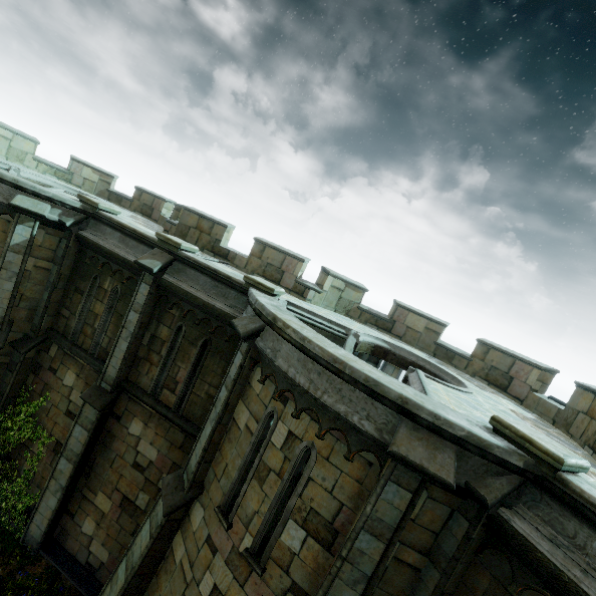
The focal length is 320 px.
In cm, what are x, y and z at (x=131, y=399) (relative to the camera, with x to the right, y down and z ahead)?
(-524, 322, 1000)

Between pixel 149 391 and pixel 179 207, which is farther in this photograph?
pixel 179 207

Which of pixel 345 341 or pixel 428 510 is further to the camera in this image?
pixel 345 341

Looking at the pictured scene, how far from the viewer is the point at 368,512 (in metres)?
4.87

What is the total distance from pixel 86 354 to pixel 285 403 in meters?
7.95

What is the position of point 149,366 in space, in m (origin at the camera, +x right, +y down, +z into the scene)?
(-4.66, 2.15, 9.92)

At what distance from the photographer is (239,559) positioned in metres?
6.12

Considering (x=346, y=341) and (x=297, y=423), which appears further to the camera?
(x=346, y=341)

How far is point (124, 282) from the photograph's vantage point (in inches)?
400

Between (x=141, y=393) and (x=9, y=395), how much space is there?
5172 millimetres

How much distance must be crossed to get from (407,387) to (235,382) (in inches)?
144

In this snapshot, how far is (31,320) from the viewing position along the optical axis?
1072cm

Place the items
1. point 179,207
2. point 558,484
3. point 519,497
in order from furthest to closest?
point 179,207, point 519,497, point 558,484

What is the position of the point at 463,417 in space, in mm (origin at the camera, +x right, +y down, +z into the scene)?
(2529, 1842, 4977)

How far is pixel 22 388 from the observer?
1106 centimetres

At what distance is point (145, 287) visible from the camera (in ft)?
31.1

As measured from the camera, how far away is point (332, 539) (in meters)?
5.37

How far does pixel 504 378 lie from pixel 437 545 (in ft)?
27.0

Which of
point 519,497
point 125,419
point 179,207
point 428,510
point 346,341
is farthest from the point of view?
point 179,207

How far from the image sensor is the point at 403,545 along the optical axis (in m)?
5.07

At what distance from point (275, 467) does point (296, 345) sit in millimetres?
2342

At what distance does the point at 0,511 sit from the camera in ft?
33.5

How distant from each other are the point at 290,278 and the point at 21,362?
9.59m
